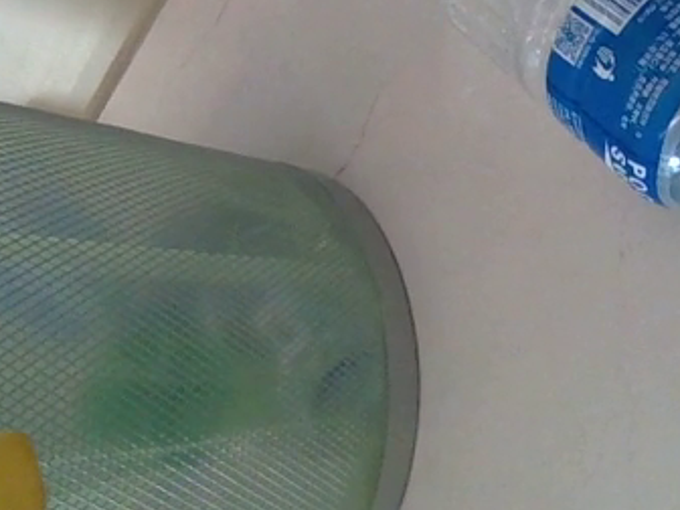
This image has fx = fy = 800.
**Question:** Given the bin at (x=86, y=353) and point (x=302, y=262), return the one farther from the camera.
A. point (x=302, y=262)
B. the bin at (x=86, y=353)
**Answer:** A. point (x=302, y=262)

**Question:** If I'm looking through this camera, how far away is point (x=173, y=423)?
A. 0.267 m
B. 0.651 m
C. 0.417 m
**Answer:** A. 0.267 m

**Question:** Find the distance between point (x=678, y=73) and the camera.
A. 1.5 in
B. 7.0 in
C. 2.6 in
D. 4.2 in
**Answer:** B. 7.0 in

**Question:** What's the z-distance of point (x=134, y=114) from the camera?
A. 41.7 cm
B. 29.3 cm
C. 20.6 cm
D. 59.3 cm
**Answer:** D. 59.3 cm

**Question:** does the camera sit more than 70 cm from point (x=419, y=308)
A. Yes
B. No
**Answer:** B. No

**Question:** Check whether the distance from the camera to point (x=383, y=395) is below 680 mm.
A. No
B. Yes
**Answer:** B. Yes

